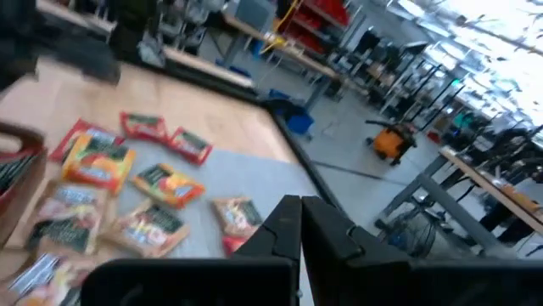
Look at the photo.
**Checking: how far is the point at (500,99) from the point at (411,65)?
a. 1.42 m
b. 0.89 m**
a

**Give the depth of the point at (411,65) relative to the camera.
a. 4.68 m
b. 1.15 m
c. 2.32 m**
a

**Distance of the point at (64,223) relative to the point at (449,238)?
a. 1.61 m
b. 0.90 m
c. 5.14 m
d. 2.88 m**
d

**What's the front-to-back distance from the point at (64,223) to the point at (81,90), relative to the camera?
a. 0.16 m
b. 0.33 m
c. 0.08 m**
a

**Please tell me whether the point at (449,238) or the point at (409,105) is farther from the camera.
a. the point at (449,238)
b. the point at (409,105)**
b

